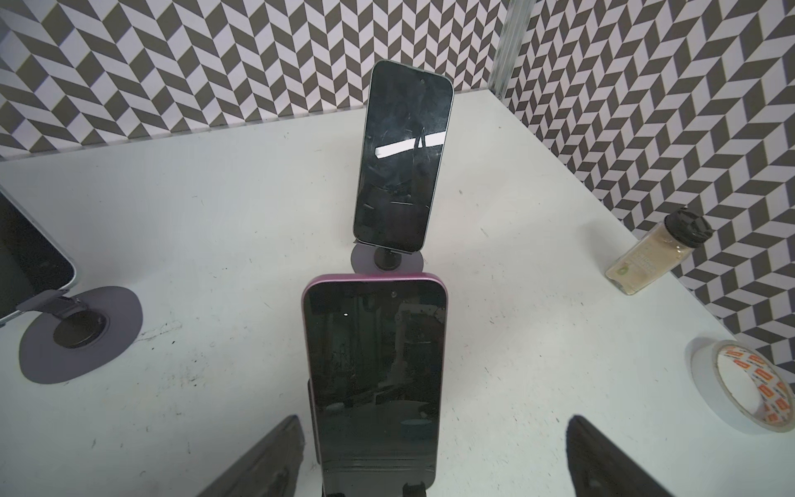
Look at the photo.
so where's the spice jar relative to the camera? x, y, z please, in mm, axes x right, y up, z backward.

[257, 33, -296]

